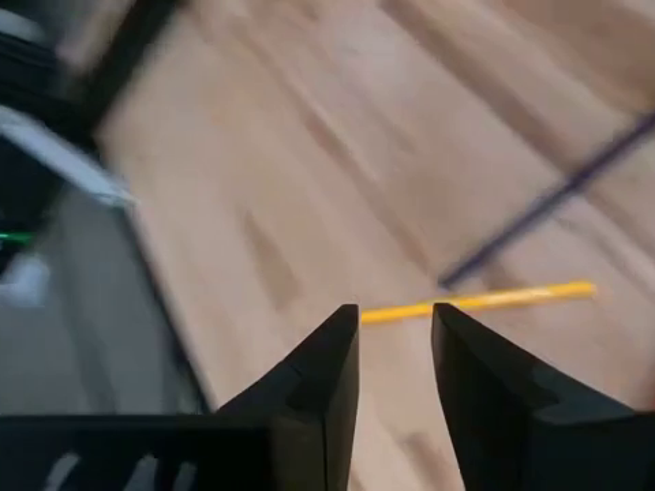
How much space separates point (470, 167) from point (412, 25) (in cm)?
11.7

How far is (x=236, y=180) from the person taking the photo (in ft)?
1.300

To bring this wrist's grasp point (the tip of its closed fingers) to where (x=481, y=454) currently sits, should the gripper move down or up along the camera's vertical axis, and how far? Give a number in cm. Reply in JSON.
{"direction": "down", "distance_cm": 1.7}

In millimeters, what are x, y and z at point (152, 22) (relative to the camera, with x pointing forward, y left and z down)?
(488, 188, -241)

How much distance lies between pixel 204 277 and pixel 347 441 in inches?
13.54

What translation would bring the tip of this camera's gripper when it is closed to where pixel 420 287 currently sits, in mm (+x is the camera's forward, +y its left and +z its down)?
(172, -42, 8)

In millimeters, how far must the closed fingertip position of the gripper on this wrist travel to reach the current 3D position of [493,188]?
181

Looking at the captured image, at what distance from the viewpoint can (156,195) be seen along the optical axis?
0.465 metres

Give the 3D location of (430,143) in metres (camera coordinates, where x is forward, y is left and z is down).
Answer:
(0.289, -0.069, -0.067)

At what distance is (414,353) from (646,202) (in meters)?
0.154

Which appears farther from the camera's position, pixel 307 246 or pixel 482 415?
pixel 307 246

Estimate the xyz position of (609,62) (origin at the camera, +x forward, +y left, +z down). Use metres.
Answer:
(0.231, -0.155, -0.101)

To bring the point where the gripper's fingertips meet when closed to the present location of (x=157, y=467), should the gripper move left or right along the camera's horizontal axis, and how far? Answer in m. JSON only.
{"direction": "left", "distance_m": 0.032}

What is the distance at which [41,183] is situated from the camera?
59.7 cm

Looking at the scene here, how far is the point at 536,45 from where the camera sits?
0.836 feet

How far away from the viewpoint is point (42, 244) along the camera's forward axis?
60.9cm

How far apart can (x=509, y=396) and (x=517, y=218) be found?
20.9cm

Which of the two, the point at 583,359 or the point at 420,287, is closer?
the point at 583,359

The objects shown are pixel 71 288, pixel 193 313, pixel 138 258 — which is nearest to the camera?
pixel 193 313

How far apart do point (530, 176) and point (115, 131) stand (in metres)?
0.470

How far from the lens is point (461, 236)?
26.8 cm

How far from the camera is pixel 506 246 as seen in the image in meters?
0.252

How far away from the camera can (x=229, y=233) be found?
0.392 meters

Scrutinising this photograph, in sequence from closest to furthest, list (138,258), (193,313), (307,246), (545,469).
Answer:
(545,469), (307,246), (193,313), (138,258)

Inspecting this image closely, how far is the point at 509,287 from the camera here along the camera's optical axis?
0.247m

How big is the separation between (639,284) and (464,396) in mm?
185

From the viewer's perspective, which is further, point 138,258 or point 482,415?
point 138,258
